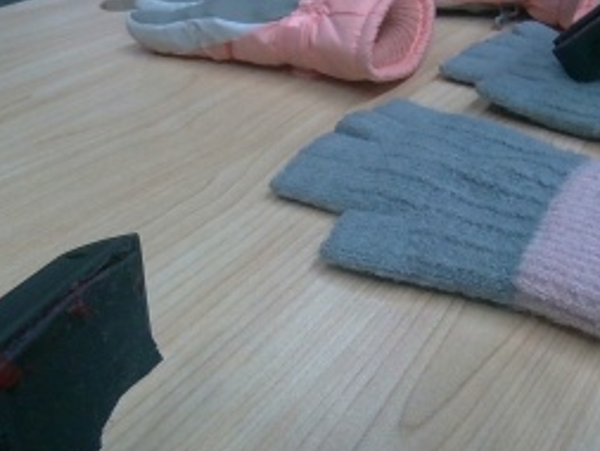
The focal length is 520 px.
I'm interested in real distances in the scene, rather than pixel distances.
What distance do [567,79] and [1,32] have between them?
39.5 centimetres

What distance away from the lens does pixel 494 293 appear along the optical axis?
6.11 inches

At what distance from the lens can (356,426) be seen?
0.438 feet

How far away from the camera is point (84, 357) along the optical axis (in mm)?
76

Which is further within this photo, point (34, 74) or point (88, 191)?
point (34, 74)

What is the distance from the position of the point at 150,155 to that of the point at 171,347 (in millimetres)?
118

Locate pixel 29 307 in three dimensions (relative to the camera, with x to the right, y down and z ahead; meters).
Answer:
(-0.035, 0.011, 0.070)

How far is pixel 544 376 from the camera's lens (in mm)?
139

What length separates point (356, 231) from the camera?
18.1 cm

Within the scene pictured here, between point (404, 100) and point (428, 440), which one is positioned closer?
point (428, 440)

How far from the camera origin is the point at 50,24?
0.412m

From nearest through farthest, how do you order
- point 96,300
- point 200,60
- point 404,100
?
point 96,300
point 404,100
point 200,60

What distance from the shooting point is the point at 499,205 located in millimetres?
179

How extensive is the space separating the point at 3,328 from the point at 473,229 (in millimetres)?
143

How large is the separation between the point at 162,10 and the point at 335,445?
0.302 meters

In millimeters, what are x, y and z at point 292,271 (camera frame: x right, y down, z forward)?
(-2, 16, 180)

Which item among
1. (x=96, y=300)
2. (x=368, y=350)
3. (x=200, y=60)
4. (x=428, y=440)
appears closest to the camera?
(x=96, y=300)

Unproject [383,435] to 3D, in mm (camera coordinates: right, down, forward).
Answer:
(22, 54, 130)

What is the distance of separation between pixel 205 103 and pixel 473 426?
0.724 feet

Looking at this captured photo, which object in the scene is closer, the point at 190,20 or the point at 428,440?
the point at 428,440

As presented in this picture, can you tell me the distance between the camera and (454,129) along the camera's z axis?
8.90 inches

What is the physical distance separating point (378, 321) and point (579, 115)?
5.92 inches

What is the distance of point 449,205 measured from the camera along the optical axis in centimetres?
18.4
